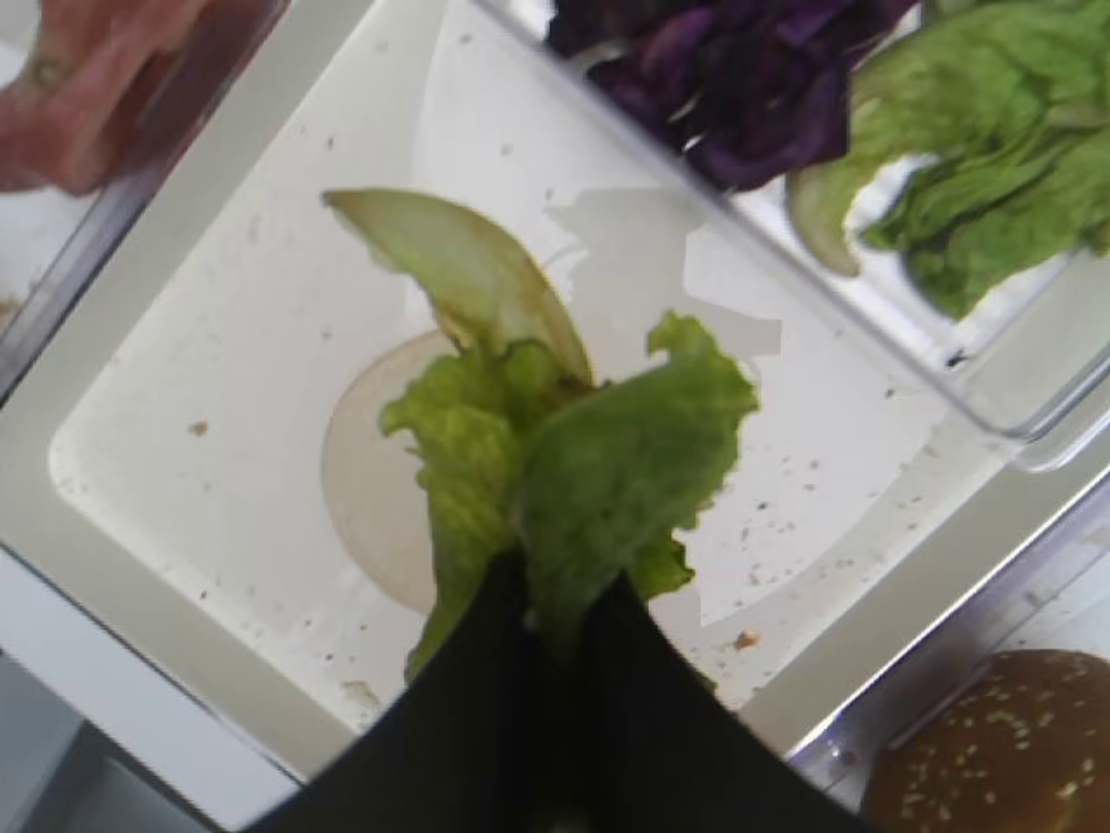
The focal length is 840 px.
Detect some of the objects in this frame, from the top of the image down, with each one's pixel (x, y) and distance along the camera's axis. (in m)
pink meat slice: [92, 68]; 0.208 m
purple cabbage: [748, 92]; 0.224 m
clear plastic container: [54, 243]; 0.257 m
clear plastic container: [1029, 367]; 0.254 m
white plastic tray: [160, 462]; 0.286 m
clear plastic container: [1055, 594]; 0.270 m
brown burger bun: [1025, 748]; 0.215 m

